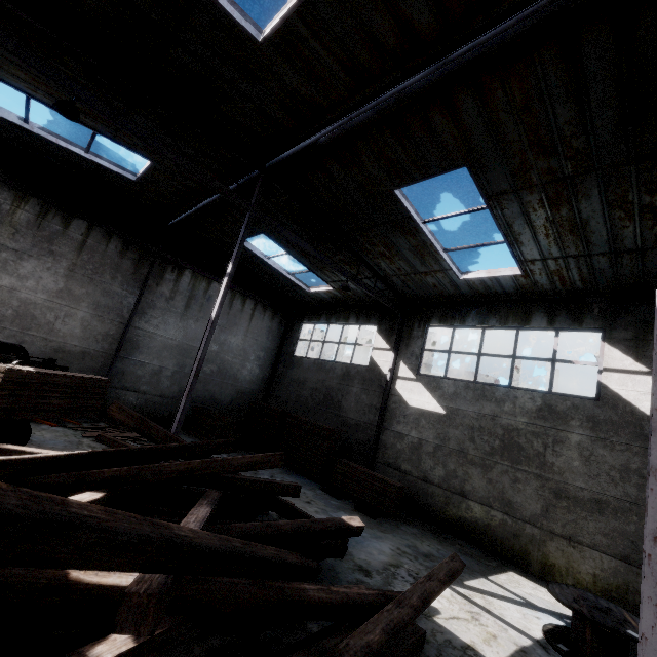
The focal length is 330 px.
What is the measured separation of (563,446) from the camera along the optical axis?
9078 millimetres

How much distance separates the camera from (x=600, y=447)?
8.55 m

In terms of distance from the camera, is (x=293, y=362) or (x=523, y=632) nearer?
(x=523, y=632)

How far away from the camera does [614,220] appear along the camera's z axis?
23.4 ft

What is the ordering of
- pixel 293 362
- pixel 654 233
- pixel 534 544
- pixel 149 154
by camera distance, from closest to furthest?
pixel 654 233, pixel 534 544, pixel 149 154, pixel 293 362

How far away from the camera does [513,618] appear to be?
616 centimetres

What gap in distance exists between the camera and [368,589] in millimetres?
4363

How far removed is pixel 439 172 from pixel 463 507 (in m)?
9.68

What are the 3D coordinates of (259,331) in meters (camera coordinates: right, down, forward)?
(-3.91, 0.14, 18.55)

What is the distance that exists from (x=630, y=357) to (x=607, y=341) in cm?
66

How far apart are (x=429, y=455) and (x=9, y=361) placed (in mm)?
14185

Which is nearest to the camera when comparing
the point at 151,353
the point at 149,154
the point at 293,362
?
the point at 149,154

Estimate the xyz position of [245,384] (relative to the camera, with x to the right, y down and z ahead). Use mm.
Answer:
(-4544, 3076, 18062)

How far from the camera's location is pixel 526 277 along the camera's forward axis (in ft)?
32.8

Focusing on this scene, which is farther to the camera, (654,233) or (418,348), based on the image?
(418,348)

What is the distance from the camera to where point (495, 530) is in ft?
31.2

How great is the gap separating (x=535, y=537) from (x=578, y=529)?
3.52 feet

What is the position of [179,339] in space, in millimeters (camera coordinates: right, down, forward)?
(-7069, 510, 15547)

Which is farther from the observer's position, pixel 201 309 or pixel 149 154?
pixel 201 309

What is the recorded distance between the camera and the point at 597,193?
6684mm

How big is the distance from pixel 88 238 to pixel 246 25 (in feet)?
36.9

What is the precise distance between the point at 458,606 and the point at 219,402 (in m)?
13.7

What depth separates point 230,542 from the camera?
309cm
